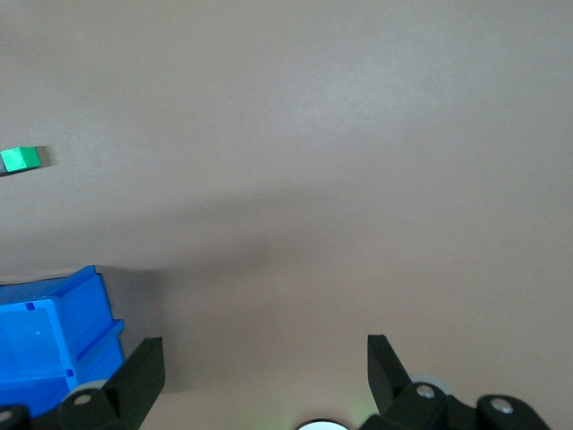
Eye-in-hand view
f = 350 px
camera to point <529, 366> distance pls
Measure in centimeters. About 64.3 centimetres.
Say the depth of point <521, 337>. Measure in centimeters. About 63.1 centimetres.
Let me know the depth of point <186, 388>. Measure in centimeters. About 70.0 centimetres.
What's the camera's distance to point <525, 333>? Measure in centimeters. About 62.9 centimetres.
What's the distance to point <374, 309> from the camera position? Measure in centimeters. About 63.6 centimetres.
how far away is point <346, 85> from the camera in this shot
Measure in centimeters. About 55.5 centimetres.
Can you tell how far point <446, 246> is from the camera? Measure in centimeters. About 60.2 centimetres.
